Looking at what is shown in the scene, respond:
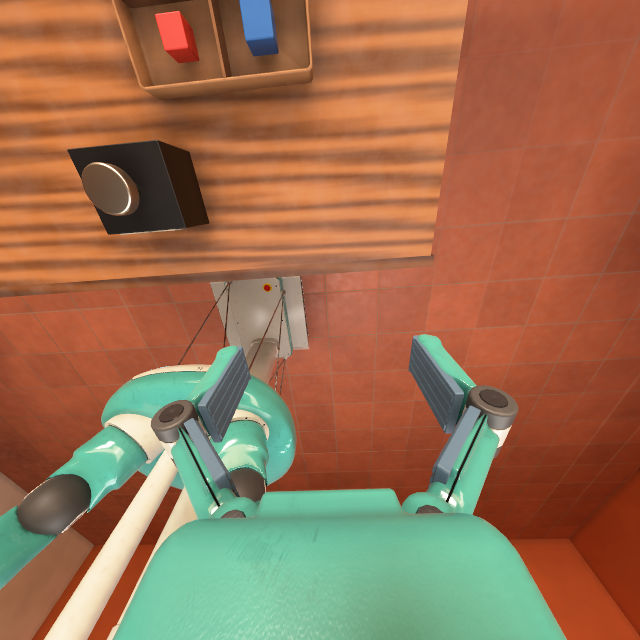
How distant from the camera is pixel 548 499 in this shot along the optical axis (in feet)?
8.33

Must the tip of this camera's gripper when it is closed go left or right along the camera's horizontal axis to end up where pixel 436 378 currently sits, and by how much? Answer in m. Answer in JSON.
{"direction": "right", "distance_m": 0.047}

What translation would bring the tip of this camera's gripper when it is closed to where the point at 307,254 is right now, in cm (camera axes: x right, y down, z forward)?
(-3.1, -16.3, 35.3)

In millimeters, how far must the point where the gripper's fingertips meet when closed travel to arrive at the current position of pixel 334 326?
1412

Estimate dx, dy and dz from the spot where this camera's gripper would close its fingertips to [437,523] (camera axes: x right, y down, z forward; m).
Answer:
(0.018, 0.018, -0.091)

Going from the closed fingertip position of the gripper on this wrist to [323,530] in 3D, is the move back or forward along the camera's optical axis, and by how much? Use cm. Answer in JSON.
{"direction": "back", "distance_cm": 9.1}

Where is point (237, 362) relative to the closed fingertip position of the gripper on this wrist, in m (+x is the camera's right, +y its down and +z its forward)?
(-0.049, 0.001, -0.013)

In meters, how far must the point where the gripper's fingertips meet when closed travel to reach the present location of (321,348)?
1.51

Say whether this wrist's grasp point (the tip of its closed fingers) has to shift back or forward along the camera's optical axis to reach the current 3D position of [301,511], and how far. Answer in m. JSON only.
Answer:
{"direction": "back", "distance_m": 0.085}

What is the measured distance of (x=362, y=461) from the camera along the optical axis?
7.403 feet

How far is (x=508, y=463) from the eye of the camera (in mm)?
2236

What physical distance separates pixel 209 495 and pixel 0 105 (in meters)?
0.72

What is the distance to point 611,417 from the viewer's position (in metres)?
1.91

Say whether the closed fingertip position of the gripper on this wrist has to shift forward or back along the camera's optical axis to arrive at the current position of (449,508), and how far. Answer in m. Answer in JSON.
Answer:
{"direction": "back", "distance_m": 0.079}

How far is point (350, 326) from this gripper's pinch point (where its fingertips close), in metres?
1.42

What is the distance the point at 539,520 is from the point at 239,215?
4530mm

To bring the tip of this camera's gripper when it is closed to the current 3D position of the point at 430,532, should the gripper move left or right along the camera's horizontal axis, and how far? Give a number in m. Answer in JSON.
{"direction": "right", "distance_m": 0.016}

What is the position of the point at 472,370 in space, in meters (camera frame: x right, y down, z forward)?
(1.147, 0.380, 1.702)

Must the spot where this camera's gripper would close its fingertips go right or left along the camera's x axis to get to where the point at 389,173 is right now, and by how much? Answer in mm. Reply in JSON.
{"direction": "right", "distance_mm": 124}

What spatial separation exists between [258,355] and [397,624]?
1.22 meters
